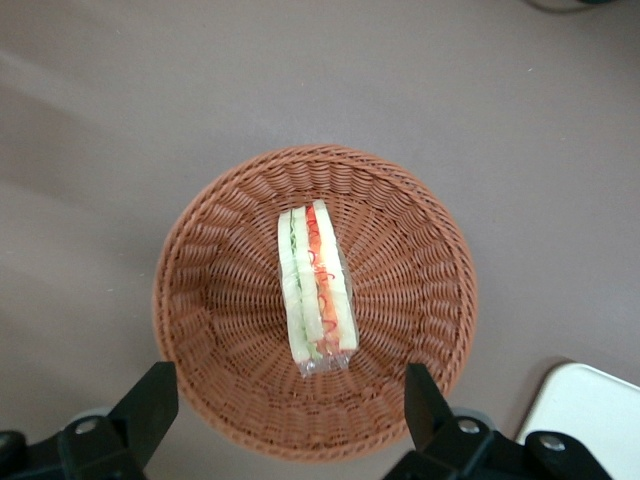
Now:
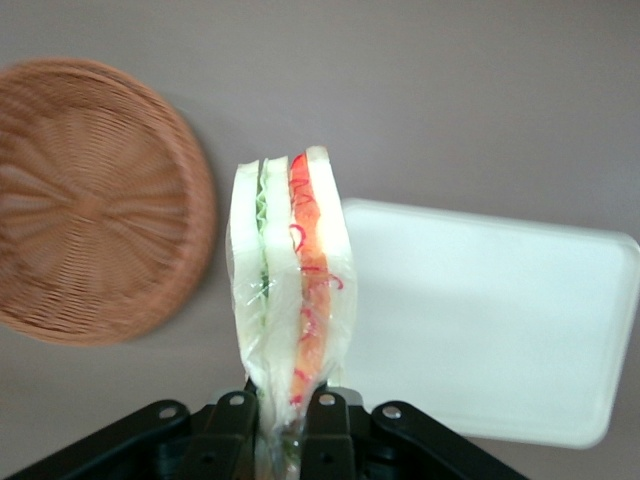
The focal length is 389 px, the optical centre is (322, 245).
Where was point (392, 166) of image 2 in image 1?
[624, 335]
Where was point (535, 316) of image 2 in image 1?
out of view
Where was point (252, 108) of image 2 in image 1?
[507, 240]
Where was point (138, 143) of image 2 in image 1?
[388, 247]
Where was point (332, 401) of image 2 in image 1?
on the gripper
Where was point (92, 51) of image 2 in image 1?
[364, 136]
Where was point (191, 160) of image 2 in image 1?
[467, 297]
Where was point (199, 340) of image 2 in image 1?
[373, 462]
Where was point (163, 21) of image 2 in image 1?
[446, 128]
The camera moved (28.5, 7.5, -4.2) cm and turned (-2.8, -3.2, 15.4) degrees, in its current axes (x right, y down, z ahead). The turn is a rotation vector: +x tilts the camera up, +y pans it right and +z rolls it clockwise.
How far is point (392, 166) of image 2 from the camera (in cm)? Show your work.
Match in image 1: (624, 335)
Lens distortion: small
Without the rotation = (624, 335) rotated by (2.8, 3.2, -15.4) degrees = (670, 230)
Shift in x = 670 - 392 = 278 px
Pixels from centre = 670 - 322 = 348 px
Depth = (focal length * move right - pixels from centre * move ahead) / shift = (389 * 28.5 - 348 * (-4.2)) / 278 = (11086.5 - (-1461.6)) / 278 = 12548.1 / 278 = 45.1 cm
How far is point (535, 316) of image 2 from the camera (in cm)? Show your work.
Match in image 1: out of view, so can't triangulate
Depth by eye: about 46.7 cm
